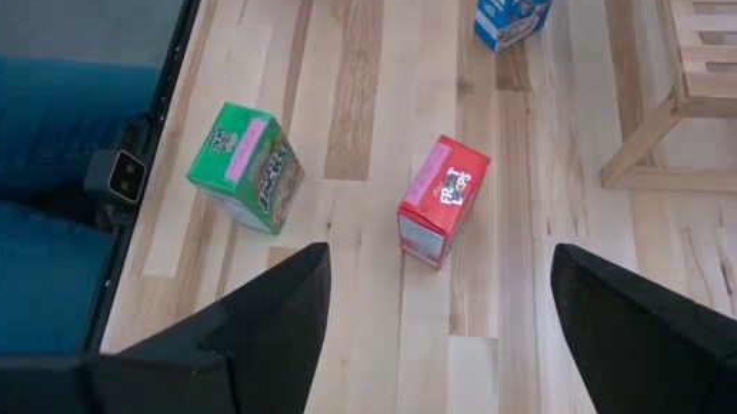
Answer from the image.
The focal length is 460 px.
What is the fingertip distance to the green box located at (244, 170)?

About 282 mm.

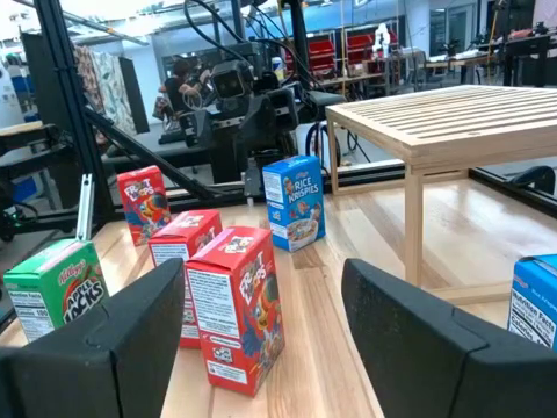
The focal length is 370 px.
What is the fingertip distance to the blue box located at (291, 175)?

About 418 mm.

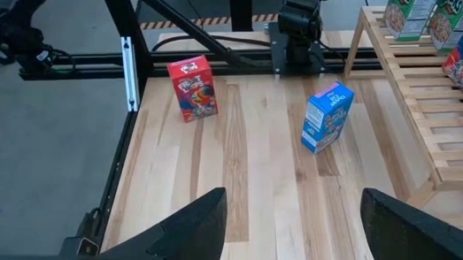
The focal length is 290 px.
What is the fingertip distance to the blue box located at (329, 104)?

About 393 mm.

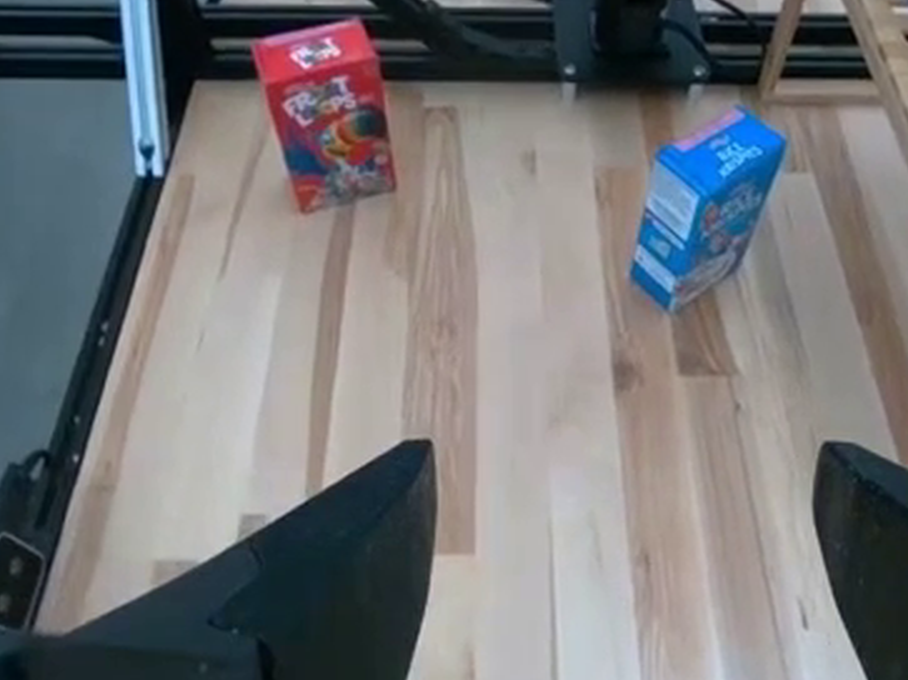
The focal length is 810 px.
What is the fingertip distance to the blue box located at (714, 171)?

About 391 mm.

